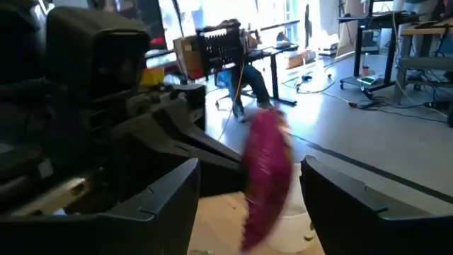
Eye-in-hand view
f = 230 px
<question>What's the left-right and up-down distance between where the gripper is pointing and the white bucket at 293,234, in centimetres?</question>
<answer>10.0 cm right, then 26.4 cm down.</answer>
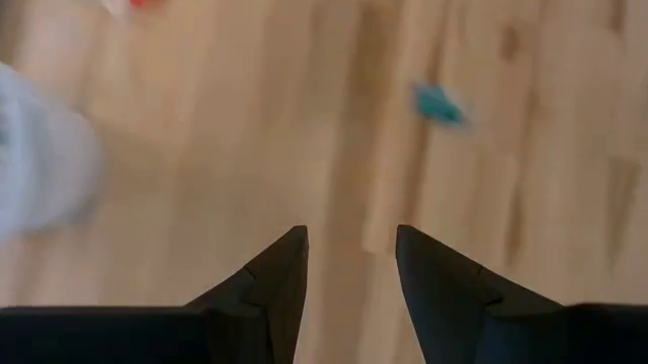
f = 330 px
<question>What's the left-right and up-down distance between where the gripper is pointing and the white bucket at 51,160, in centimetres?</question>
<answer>18.0 cm left, then 0.1 cm up.</answer>
